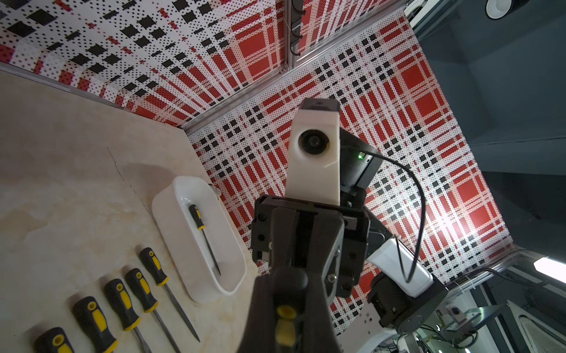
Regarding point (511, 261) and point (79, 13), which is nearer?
point (79, 13)

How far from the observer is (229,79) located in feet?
2.151

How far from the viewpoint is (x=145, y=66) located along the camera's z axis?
1.462 feet

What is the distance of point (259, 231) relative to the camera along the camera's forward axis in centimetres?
18.0

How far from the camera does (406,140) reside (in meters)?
0.795

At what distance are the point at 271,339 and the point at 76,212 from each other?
1.101 feet

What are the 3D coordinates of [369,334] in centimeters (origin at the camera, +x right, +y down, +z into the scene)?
(17.7, 31.7, 41.9)

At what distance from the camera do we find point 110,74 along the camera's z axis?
1.378 ft

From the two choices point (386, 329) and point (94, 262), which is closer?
point (94, 262)

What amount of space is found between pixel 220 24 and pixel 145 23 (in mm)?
149

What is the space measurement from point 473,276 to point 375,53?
2.973 feet

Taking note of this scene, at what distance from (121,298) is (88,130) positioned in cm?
27.1

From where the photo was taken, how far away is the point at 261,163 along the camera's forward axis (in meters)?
0.802

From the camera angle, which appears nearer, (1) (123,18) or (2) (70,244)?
(2) (70,244)

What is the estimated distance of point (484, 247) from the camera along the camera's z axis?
2.630 feet

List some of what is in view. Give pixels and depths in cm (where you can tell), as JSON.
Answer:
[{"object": "storage box", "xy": [165, 213], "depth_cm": 37.3}, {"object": "handle", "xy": [286, 317]}]

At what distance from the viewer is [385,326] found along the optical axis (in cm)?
39.6

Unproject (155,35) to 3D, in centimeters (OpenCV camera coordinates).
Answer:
(-25.8, -25.6, 39.1)
